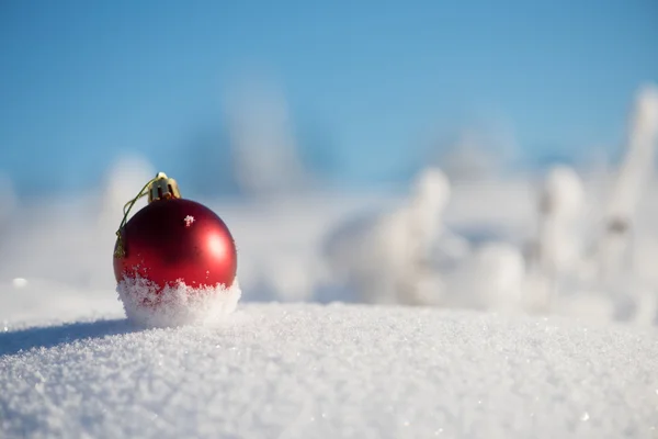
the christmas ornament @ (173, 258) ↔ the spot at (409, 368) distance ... 13 cm.
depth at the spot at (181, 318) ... 42 cm.
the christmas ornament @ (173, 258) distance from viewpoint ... 41 cm.
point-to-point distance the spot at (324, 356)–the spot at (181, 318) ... 9 cm.
